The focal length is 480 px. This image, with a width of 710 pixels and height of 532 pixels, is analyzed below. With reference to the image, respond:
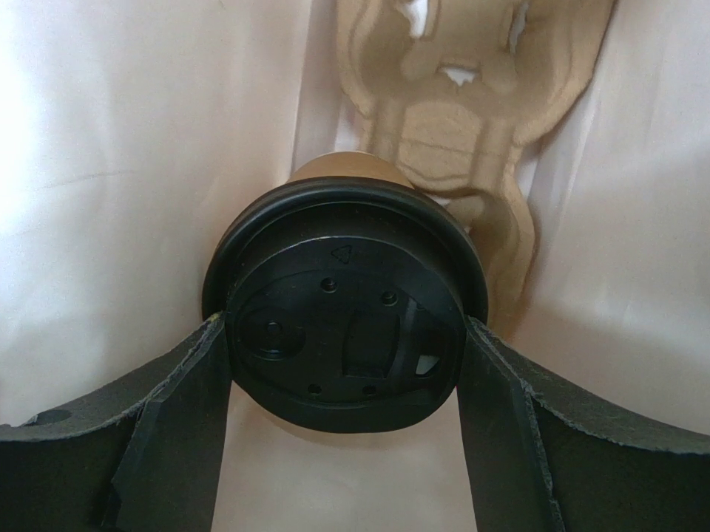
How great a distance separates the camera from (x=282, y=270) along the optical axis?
12.5 centimetres

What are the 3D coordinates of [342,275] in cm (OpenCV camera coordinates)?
(-0.3, 0.3, 12.6)

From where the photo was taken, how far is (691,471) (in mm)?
45

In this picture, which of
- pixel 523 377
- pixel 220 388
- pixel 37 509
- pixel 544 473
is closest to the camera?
pixel 37 509

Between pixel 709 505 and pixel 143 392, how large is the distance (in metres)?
0.083

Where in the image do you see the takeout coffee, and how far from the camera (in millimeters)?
(344, 299), 128 millimeters

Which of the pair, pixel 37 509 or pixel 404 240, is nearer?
pixel 37 509

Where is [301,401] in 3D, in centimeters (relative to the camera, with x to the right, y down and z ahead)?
(-1.6, 4.0, 14.1)

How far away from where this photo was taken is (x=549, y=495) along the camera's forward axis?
75 millimetres

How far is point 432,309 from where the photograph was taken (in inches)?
5.09

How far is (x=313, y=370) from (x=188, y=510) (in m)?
0.052

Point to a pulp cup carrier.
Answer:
(461, 111)

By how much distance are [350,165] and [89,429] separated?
4.23 inches

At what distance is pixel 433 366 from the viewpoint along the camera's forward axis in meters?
0.135

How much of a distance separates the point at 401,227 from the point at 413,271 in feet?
0.045

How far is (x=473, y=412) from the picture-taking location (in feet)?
0.394

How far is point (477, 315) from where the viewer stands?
5.60 inches

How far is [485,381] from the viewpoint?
0.361ft

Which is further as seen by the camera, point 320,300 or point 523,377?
point 320,300
